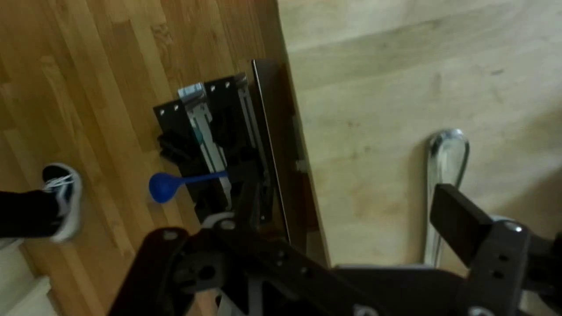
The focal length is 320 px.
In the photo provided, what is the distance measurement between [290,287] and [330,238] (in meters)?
0.151

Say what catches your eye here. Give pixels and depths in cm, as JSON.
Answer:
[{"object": "blue ladle", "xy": [166, 186], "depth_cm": 85.4}]

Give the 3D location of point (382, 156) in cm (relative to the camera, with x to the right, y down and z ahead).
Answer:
(6.3, -0.2, 20.7)

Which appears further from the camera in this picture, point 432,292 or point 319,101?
point 319,101

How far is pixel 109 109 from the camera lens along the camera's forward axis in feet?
3.622

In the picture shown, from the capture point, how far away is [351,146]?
206mm

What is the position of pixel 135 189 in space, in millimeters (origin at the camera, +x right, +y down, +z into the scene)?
(-545, 112, 1186)

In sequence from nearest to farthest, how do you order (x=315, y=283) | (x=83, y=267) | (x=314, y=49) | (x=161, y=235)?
(x=315, y=283) < (x=161, y=235) < (x=314, y=49) < (x=83, y=267)

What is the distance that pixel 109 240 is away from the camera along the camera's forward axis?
124.5cm

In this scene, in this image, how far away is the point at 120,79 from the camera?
107.4 centimetres

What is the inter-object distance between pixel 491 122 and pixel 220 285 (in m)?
0.187

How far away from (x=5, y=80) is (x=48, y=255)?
671 mm

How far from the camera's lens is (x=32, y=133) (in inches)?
44.56

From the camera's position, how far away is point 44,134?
1.132 meters

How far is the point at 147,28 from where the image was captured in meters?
1.026

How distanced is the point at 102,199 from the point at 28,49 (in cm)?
54.8

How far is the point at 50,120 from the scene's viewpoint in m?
1.117

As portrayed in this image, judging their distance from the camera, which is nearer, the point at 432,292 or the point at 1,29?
the point at 432,292
